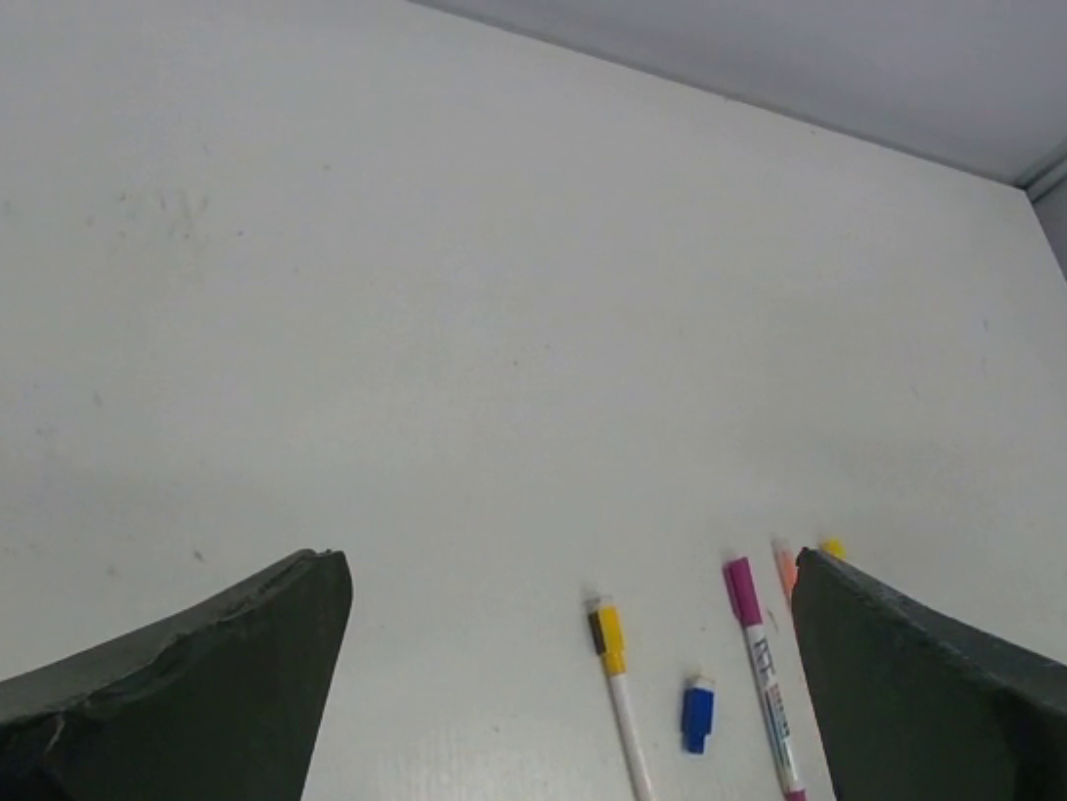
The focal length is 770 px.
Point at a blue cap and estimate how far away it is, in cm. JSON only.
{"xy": [696, 702], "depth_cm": 41.1}
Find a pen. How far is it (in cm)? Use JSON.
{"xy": [741, 585], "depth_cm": 45.6}
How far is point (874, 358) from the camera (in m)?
0.609
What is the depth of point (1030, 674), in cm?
8.6
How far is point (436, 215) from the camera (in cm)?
48.7
